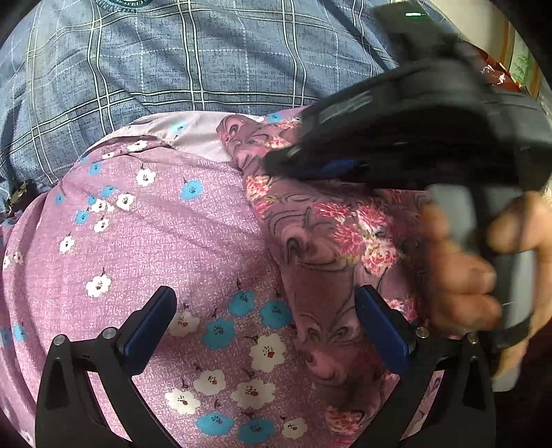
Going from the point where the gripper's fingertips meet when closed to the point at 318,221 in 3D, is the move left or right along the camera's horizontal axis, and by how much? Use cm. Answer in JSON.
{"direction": "right", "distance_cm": 3.2}

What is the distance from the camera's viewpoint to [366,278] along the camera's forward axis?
113mm

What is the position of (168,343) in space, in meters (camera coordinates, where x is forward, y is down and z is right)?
(0.112, 0.077, -0.063)

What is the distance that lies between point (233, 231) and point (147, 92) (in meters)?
0.23

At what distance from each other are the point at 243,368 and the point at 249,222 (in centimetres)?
11.4

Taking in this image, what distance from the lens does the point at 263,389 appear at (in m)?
0.10

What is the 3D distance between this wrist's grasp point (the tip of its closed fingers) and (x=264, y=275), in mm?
19

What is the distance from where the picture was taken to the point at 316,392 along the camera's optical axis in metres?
0.10

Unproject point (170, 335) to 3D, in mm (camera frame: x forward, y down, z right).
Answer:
(116, 72, -62)

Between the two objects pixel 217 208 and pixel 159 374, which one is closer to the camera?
pixel 159 374

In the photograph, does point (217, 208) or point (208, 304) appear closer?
point (208, 304)

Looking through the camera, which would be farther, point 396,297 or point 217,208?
point 217,208

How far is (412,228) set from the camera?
14.0 cm

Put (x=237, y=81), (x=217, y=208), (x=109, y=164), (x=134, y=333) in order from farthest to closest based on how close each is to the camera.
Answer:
(x=237, y=81)
(x=109, y=164)
(x=217, y=208)
(x=134, y=333)

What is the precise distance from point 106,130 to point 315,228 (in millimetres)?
299

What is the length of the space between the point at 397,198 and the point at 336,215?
77 mm

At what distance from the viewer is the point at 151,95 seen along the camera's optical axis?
0.21m

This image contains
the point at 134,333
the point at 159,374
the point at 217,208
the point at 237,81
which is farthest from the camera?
the point at 237,81

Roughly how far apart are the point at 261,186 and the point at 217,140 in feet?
0.42

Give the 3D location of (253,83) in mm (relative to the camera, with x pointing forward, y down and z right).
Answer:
(248, -198, -17)

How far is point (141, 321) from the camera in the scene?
74 millimetres

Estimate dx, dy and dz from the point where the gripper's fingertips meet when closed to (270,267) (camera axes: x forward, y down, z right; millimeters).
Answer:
(23, -4, 4)

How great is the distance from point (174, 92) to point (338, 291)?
0.29m

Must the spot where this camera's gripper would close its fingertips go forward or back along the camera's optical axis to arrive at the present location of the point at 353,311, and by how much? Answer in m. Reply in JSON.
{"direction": "back", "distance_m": 0.030}

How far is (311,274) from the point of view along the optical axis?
0.11 meters

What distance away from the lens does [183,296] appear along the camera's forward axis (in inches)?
5.28

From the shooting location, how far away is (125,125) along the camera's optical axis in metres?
0.22
